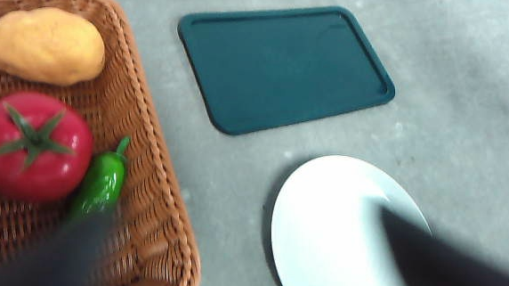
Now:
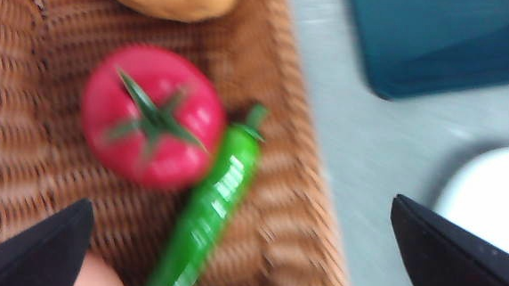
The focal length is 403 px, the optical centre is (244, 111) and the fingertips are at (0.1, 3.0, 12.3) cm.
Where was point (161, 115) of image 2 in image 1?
[40, 137]
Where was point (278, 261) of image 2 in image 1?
[149, 258]
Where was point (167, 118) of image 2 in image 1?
[45, 139]
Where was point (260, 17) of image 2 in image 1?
[122, 75]
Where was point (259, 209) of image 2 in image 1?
[134, 224]
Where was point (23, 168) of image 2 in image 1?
out of view
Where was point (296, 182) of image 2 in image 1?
[156, 184]
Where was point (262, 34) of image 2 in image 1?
[124, 86]
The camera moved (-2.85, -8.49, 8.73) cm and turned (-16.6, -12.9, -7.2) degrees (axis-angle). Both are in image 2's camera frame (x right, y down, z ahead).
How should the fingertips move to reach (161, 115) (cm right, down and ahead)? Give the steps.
Match in image 1: (40, 137)
Lens distortion: small
Corrected for the turn = (40, 137) rotated by (16.6, 12.9, 7.2) degrees = (145, 2)
Shift in y = 2 - 115 = -113 px
Pixels from centre = 2 - 111 = -109 px
Depth = (focal length * move down - pixels from centre * move ahead) / shift = (403 * (-8.49) - (-109) * 8.73) / (-113) = (-3421.47 - (-951.57)) / (-113) = -2469.9 / (-113) = 21.9 cm
Right of the camera = (x - centre x) * depth / focal length = (161 - 244) * 21.9 / 403 = -4.5 cm
Down from the camera = (y - centre y) * depth / focal length = (115 - 111) * 21.9 / 403 = 0.2 cm
From the fingertips = (right, down, depth) - fingertips = (-4.5, 0.2, 21.9) - (0.1, 3.0, 12.3) = (-4.6, -2.8, 9.6) cm
Between the fingers? no
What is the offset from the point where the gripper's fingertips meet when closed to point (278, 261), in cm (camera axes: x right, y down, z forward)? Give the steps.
Match in image 1: (149, 258)
Lens distortion: small
Corrected for the turn = (149, 258) rotated by (16.6, 12.9, 7.2) degrees = (235, 126)
Shift in y = 126 - 261 = -135 px
Pixels from centre = 126 - 111 = 15 px
Depth = (focal length * move down - pixels from centre * move ahead) / shift = (403 * (-8.49) - 15 * 8.73) / (-135) = (-3421.47 - 130.95) / (-135) = -3552.42 / (-135) = 26.3 cm
Right of the camera = (x - centre x) * depth / focal length = (278 - 244) * 26.3 / 403 = 2.2 cm
Down from the camera = (y - centre y) * depth / focal length = (261 - 111) * 26.3 / 403 = 9.8 cm
From the fingertips = (right, down, depth) - fingertips = (2.2, 9.8, 26.3) - (0.1, 3.0, 12.3) = (2.1, 6.8, 14.0) cm
Between the fingers? no
